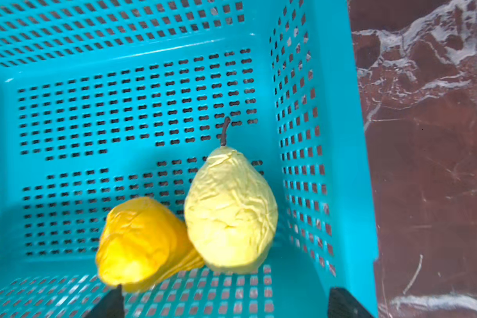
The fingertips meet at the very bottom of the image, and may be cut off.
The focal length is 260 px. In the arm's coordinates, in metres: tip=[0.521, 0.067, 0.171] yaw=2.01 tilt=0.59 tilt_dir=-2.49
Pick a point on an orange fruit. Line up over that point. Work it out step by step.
Orange fruit: pixel (141, 242)
Spot straight below the gripper: (243, 248)
Gap right in the picture: about -0.074 m
Gap up in the picture: about 0.000 m
Picture right, in the arm's axes = (cos(yaw), sin(yaw)) = (cos(2.01), sin(2.01)) = (-0.425, 0.905)
Picture up, in the arm's axes = (-sin(yaw), cos(yaw)) = (-0.905, -0.425)
Move = gap right * picture right + gap up * picture up = -0.074 * (-0.425, 0.905) + 0.000 * (-0.905, -0.425) = (0.031, -0.067) m
Target = tip + move = (0.521, 0.067) + (0.031, -0.067) = (0.552, 0.000) m
Length of the move = sqrt(0.031^2 + (-0.067)^2) = 0.074 m
Lined up already (within 0.02 m)? 0.074 >= 0.02, so no
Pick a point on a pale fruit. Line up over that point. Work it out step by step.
Pale fruit: pixel (229, 209)
Spot straight below the gripper: (243, 248)
Gap right in the picture: about -0.010 m
Gap up in the picture: about 0.023 m
Picture right, in the arm's axes = (cos(yaw), sin(yaw)) = (cos(2.01), sin(2.01)) = (-0.425, 0.905)
Picture up, in the arm's axes = (-sin(yaw), cos(yaw)) = (-0.905, -0.425)
Move = gap right * picture right + gap up * picture up = -0.010 * (-0.425, 0.905) + 0.023 * (-0.905, -0.425) = (-0.017, -0.019) m
Target = tip + move = (0.521, 0.067) + (-0.017, -0.019) = (0.504, 0.048) m
Length of the move = sqrt((-0.017)^2 + (-0.019)^2) = 0.025 m
Lined up already (within 0.02 m)? 0.025 >= 0.02, so no
